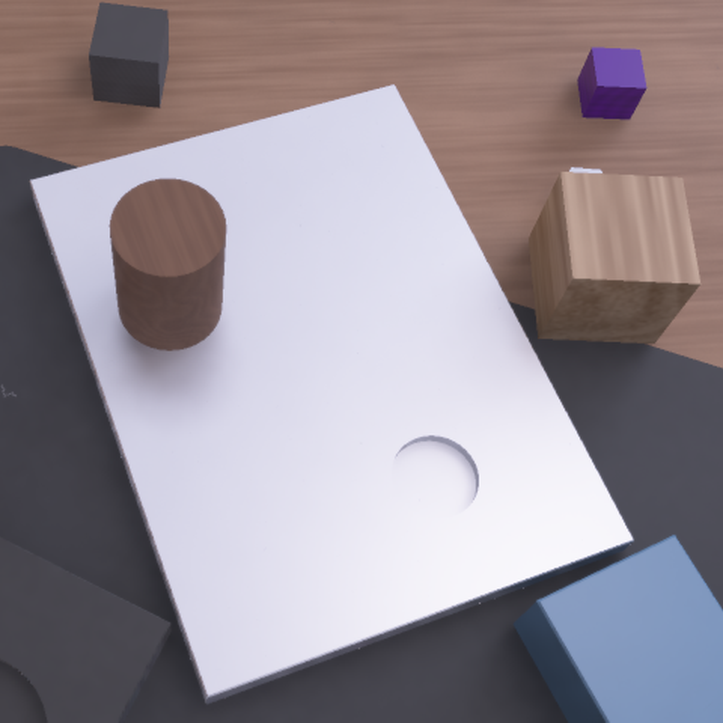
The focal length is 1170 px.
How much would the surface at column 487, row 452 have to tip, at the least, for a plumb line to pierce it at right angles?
0°

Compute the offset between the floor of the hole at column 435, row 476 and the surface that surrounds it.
0.005m

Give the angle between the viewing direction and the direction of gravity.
28°

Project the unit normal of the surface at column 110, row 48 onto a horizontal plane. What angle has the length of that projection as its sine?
1°

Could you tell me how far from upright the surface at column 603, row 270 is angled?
90°

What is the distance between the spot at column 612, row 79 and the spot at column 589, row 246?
0.099m

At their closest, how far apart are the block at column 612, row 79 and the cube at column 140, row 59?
0.167m

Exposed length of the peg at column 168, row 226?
0.049m

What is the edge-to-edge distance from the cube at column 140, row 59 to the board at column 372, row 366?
0.025m

